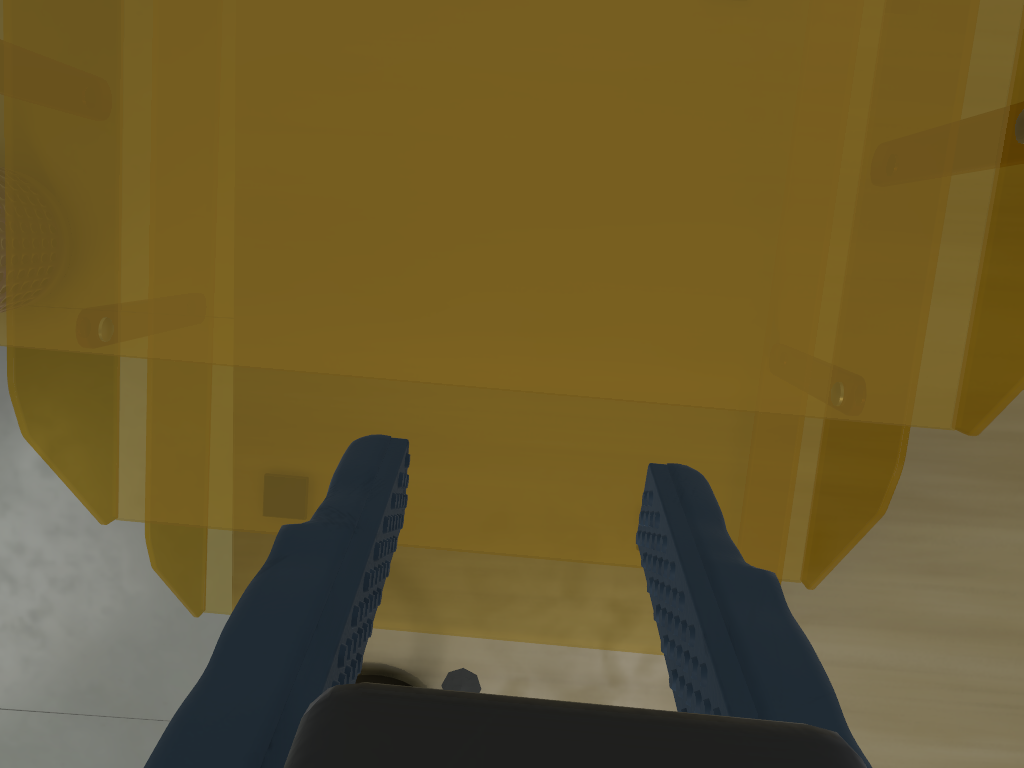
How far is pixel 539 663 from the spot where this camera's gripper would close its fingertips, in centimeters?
28.5

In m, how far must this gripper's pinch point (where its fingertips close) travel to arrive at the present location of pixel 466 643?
0.281

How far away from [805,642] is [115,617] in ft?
4.344

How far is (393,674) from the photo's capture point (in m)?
0.430

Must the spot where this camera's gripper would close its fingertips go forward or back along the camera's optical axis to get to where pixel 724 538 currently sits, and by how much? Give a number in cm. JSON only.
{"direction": "back", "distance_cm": 2.9}

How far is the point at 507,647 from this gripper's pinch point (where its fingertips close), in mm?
280

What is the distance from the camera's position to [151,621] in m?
1.246

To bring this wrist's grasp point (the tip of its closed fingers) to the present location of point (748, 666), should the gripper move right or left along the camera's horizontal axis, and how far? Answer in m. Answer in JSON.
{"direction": "right", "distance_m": 0.026}

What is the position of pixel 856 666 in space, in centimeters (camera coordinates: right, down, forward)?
(16.8, 13.8, 42.2)

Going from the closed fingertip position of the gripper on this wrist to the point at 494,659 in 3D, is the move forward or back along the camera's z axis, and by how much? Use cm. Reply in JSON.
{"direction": "forward", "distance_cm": 25.9}

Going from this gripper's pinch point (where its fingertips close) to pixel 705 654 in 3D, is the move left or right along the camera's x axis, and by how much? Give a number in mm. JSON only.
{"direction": "right", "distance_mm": 22}

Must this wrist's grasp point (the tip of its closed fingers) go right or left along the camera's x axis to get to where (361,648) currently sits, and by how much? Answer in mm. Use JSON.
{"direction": "left", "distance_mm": 24}

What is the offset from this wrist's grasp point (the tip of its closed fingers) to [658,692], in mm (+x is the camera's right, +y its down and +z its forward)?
(70, 132, 259)

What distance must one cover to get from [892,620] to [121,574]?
1.117 metres

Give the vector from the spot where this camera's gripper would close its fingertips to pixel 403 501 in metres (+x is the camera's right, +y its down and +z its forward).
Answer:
(-0.022, 0.001, -0.010)

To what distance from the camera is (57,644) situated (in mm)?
1257

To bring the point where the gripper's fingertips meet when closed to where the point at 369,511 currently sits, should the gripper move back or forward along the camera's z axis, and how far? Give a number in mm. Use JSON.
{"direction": "back", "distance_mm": 33}

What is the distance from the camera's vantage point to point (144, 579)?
48.67 inches

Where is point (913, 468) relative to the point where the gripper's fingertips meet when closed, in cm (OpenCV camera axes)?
(18.6, 1.9, 23.8)
